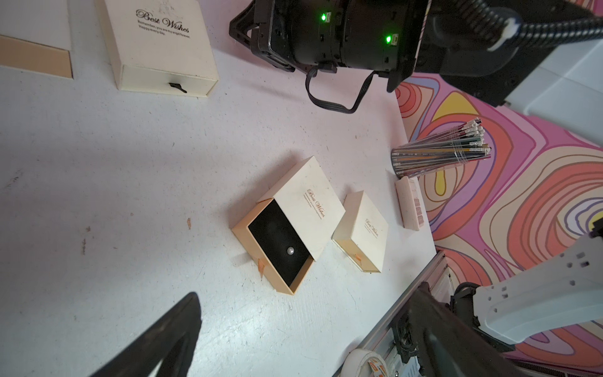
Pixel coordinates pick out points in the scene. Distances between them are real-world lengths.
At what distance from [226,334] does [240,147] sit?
0.596 feet

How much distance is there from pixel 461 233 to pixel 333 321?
558mm

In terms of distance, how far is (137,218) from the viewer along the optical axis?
0.17m

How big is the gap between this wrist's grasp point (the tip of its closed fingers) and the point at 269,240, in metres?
0.14

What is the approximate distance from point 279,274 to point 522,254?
2.239 feet

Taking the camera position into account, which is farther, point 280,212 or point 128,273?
point 280,212

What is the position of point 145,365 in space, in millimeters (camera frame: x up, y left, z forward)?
(-53, 49, 66)

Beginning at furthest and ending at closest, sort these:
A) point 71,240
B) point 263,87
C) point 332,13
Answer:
point 263,87, point 332,13, point 71,240

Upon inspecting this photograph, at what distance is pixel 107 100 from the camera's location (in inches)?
6.86

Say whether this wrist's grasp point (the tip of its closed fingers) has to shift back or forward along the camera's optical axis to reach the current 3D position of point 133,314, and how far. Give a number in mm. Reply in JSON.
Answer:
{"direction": "forward", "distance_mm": 63}

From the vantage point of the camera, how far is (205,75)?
0.658ft

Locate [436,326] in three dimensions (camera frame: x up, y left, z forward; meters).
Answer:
(-0.048, -0.048, 0.076)

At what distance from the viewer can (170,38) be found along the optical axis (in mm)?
184

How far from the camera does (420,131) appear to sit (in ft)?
2.29

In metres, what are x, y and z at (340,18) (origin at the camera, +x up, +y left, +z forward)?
(0.139, -0.034, 0.187)

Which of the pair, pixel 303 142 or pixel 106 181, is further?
pixel 303 142

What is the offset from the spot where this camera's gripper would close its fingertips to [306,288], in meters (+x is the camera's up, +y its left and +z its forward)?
(-0.075, -0.005, 0.179)

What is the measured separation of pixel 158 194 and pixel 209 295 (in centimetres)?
9.8

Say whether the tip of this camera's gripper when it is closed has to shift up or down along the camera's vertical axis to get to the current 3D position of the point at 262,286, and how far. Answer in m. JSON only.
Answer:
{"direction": "down", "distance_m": 0.055}

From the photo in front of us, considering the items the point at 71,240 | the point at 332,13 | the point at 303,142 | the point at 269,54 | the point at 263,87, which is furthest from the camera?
the point at 303,142

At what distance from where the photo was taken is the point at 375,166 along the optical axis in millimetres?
477

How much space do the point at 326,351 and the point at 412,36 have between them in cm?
33.7

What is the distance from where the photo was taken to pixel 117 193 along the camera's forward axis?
0.17 metres

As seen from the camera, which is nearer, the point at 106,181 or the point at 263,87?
the point at 106,181

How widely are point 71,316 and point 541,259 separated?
2.760ft

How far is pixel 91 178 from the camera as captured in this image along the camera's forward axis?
158 millimetres

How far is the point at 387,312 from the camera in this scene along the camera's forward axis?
389 millimetres
